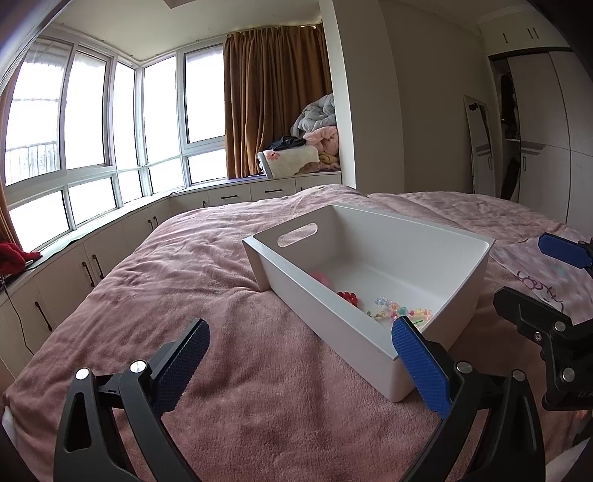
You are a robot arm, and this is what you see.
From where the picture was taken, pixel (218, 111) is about 194 cm away.
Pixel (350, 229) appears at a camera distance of 39 cm.
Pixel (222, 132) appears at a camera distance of 204 cm.
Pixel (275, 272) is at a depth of 31 cm.
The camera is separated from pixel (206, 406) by 18 cm.
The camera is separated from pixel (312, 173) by 173 cm.
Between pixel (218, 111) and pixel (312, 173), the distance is 130 cm.
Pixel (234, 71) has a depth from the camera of 166 cm.
